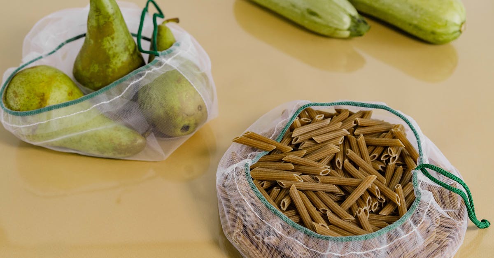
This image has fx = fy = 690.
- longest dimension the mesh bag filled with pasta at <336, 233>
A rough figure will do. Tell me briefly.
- The estimated length of the mesh bag filled with pasta at <336, 233> is 7 inches.
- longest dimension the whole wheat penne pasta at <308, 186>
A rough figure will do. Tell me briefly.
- The estimated length of the whole wheat penne pasta at <308, 186> is 2 inches.
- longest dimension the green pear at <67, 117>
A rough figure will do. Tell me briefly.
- The estimated length of the green pear at <67, 117> is 5 inches.
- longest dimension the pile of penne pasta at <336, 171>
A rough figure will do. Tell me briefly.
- The estimated length of the pile of penne pasta at <336, 171> is 5 inches.
